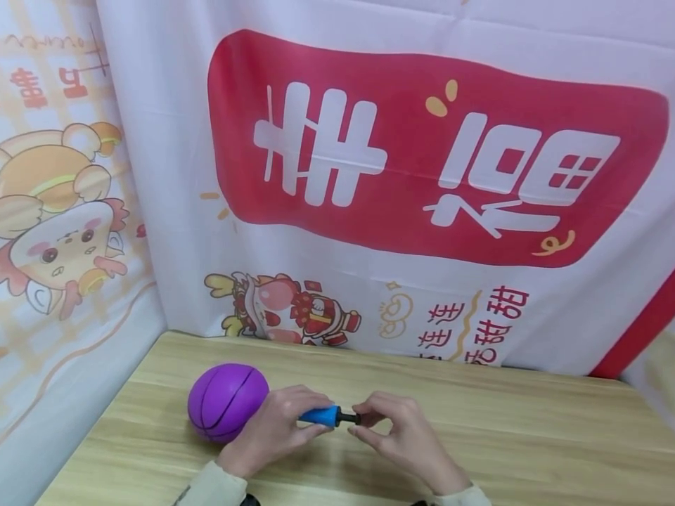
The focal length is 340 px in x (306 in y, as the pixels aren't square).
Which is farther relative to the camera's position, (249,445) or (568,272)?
(568,272)

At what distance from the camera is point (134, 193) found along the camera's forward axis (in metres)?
0.569

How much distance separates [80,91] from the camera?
1.444 feet

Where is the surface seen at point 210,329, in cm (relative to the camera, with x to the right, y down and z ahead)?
(-28.9, 19.3, 74.9)

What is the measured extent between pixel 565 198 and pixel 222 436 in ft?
2.139

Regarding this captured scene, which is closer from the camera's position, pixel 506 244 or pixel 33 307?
pixel 33 307

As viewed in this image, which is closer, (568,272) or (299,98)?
(299,98)

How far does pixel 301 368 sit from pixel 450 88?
603mm

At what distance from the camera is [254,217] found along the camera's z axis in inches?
23.41

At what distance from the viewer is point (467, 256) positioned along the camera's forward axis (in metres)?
0.610

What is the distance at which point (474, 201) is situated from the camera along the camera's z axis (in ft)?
1.790

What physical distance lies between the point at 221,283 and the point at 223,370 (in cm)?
23.4

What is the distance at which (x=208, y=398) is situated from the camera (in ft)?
1.619

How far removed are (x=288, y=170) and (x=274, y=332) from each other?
413 mm

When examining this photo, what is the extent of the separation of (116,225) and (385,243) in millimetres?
479

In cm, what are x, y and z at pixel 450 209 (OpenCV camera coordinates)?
(17.7, -7.6, 55.3)

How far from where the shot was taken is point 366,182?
1.756ft

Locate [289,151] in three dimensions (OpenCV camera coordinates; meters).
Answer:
(-0.075, -0.174, 0.518)

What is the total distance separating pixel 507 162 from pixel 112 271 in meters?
0.672

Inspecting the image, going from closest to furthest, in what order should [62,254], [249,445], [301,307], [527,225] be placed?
1. [249,445]
2. [62,254]
3. [527,225]
4. [301,307]

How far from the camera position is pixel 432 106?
0.475m

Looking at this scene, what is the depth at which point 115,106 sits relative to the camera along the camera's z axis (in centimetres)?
49.3

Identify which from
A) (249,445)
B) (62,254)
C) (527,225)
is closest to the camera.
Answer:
(249,445)
